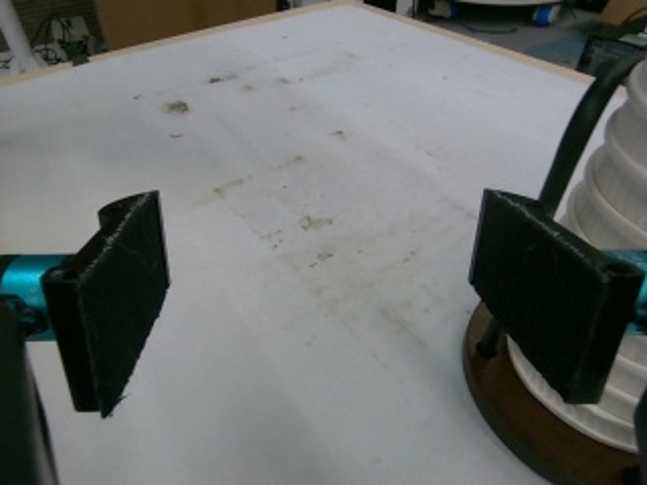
I'm wondering how far point (3, 118) is from point (508, 459). Report lengths in inches. Return JSON.
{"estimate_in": 18.6}
please estimate depth for point (3, 118)
Report lengths in inches. Return JSON.
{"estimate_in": 15.1}
Need to know the nearer one: point (324, 306) or point (116, 352). Return JSON.
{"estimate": "point (116, 352)"}
